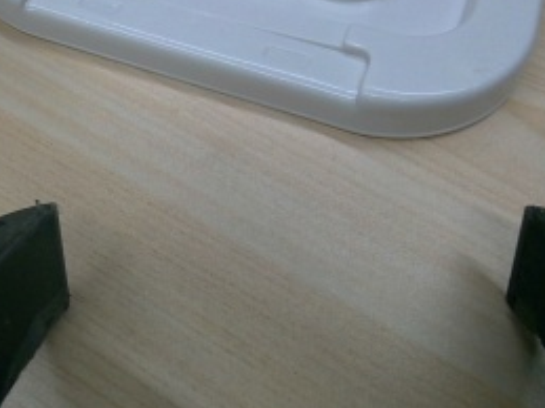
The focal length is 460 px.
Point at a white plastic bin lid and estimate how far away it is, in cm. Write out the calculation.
Pixel: (365, 32)
Endpoints: (41, 36), (533, 36)
Apparent size = 533 - 41 = 492 px
Actual size: about 13.1 cm
Distance from the camera = focal length * actual size / apparent size = 460 * 13.1 / 492 = 12.2 cm
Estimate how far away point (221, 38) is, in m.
0.117
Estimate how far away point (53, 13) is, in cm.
12.2
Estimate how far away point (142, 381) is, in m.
0.089
